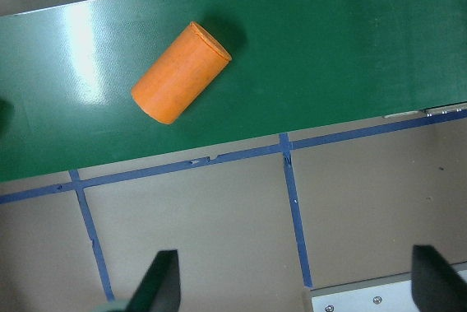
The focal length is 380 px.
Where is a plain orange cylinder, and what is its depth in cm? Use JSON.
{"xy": [189, 65], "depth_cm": 32.2}
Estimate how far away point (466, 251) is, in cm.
46.6
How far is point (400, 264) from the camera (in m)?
0.468
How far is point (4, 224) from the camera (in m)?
0.450
